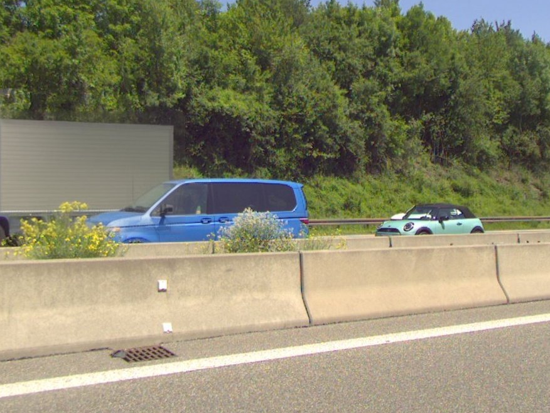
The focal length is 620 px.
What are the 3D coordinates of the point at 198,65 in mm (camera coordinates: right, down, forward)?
(-4917, -8603, 38832)

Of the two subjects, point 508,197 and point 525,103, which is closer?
point 508,197

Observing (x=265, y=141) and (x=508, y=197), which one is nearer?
(x=265, y=141)

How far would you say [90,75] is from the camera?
36907 millimetres

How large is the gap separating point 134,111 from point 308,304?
32.9 metres

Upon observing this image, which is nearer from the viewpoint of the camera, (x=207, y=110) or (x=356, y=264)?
(x=356, y=264)

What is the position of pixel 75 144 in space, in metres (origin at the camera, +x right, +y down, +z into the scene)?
(-6.67, -1.96, 20.26)

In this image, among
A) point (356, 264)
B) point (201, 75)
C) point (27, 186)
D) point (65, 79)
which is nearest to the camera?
point (356, 264)

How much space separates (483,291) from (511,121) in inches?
2075

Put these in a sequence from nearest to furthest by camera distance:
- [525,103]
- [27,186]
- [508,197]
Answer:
[27,186]
[508,197]
[525,103]

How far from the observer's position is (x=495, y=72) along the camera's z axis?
56255mm

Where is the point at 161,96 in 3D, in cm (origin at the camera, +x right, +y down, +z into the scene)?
(-641, -596, 3445)

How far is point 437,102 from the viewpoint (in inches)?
2072

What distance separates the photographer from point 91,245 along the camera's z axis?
271 inches

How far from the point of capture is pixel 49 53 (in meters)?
33.8

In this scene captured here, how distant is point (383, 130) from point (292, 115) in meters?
7.72

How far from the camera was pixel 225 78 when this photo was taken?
39.2 metres

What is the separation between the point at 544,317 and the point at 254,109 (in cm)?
3151

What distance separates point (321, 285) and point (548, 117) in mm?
55405

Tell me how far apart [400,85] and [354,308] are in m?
44.9

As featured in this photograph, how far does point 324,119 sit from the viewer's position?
41063mm

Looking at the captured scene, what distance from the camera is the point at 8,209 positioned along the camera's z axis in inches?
752

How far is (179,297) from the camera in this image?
6476 mm
